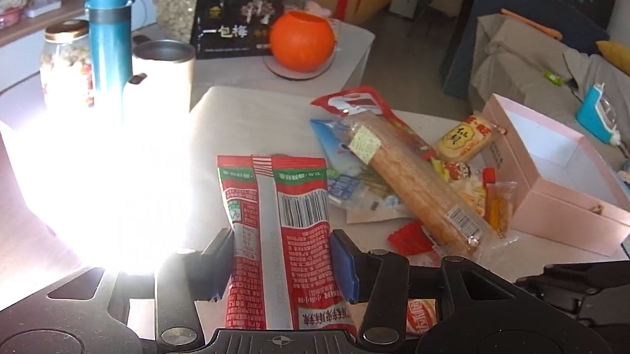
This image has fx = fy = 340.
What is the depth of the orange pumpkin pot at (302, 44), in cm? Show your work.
Actual span ≈ 15.2 cm
Edge pixels: (270, 33), (333, 51)
Apparent span = √((333 - 270)² + (51 - 33)²) = 66 px
Distance from the camera = focal length · actual span / apparent span = 340 · 15.2 / 66 = 78.3 cm
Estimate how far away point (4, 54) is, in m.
1.16
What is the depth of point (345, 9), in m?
1.86
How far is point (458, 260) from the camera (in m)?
0.09
